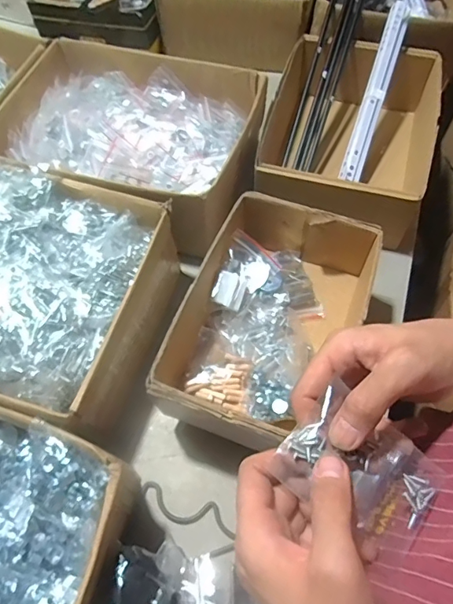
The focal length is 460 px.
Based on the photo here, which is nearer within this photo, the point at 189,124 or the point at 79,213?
the point at 79,213

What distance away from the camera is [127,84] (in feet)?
2.283

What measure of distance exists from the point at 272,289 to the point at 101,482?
0.274 metres

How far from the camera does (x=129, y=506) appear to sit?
0.457 m

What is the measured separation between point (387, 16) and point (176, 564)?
2.526 feet

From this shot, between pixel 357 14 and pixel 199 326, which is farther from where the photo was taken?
pixel 357 14

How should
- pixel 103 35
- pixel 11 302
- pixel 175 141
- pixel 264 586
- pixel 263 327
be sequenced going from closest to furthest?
pixel 264 586 < pixel 11 302 < pixel 263 327 < pixel 175 141 < pixel 103 35

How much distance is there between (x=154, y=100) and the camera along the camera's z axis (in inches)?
27.02

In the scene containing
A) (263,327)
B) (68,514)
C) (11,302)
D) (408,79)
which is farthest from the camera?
(408,79)

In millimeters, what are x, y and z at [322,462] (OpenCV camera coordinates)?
(57, 96, 279)

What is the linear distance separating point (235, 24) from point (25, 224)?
51.4 cm

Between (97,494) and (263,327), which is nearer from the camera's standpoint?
(97,494)

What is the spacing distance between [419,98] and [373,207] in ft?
0.956

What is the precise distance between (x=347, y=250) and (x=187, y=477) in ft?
1.022

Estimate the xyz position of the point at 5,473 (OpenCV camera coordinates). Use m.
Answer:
(-0.192, 0.149, 0.405)

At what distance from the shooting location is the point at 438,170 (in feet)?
2.891

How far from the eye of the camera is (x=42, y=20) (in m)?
0.801

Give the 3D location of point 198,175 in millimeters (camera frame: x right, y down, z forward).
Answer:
(-36, -165, 605)

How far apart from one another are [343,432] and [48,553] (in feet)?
0.881

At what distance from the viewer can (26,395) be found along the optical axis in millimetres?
454

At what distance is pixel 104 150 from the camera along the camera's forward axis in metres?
0.601

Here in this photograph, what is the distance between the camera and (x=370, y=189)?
1.830ft

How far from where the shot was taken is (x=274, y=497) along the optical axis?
28.4 cm
